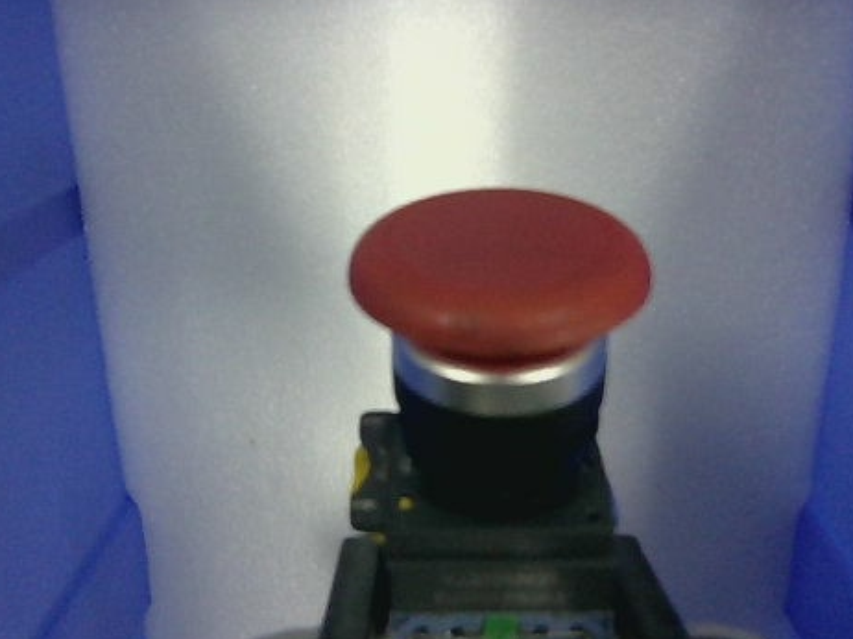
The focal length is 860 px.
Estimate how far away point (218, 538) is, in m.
0.226
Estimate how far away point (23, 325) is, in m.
0.172
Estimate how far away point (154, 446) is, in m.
0.218
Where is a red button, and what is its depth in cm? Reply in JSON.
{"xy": [488, 276], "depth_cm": 12.4}
